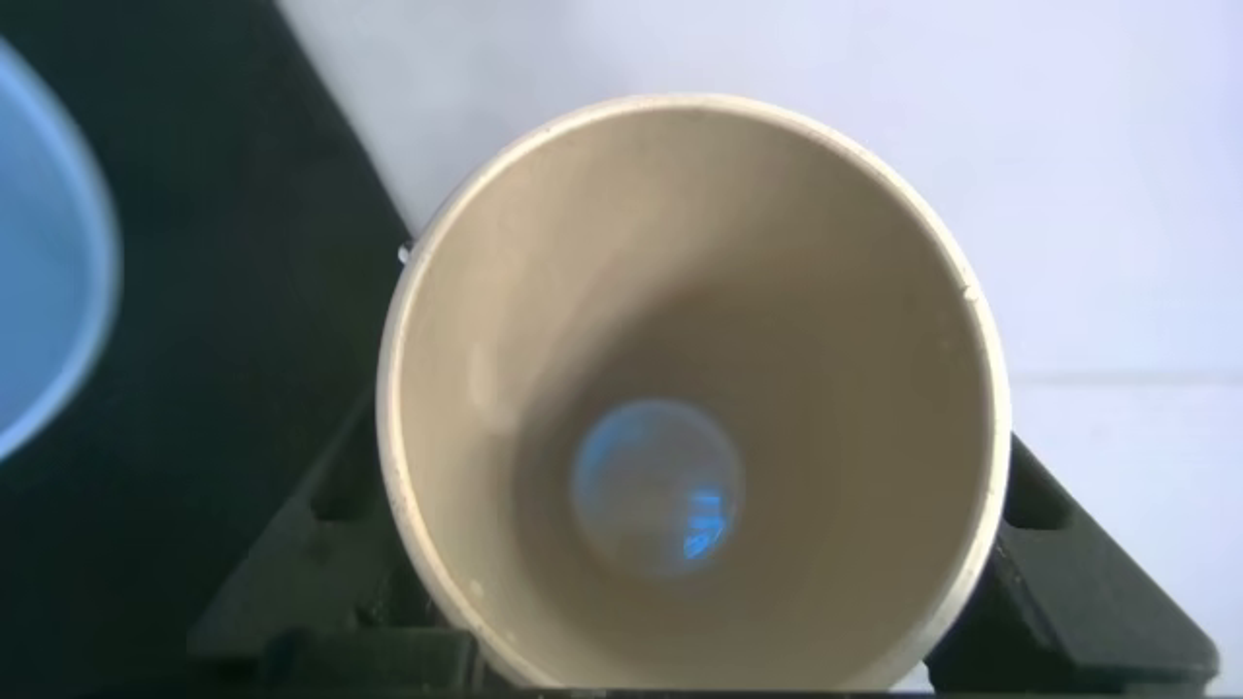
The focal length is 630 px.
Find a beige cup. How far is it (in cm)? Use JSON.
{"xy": [688, 290], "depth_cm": 11.7}
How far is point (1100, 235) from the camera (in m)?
0.291
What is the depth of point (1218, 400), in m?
0.335
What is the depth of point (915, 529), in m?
0.082
